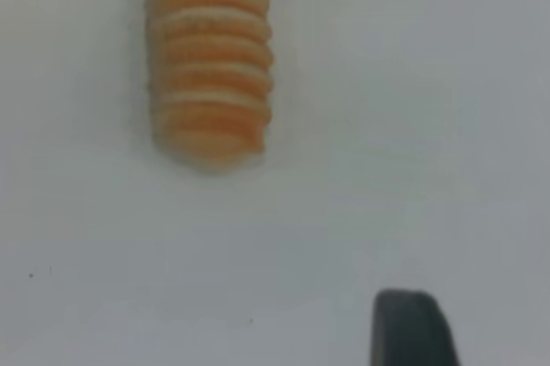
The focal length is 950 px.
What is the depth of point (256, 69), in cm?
46.3
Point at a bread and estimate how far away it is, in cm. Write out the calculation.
Location: (209, 35)
Edges: (147, 40), (270, 32)
Size in the image = √((270 − 147)² + (40 − 32)²) = 123 px
Actual size ≈ 6.2 cm
Distance = focal length × actual size / size in the image = 950 × 6.2 / 123 = 47.9 cm
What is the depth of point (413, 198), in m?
0.482
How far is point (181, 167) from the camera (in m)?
0.476
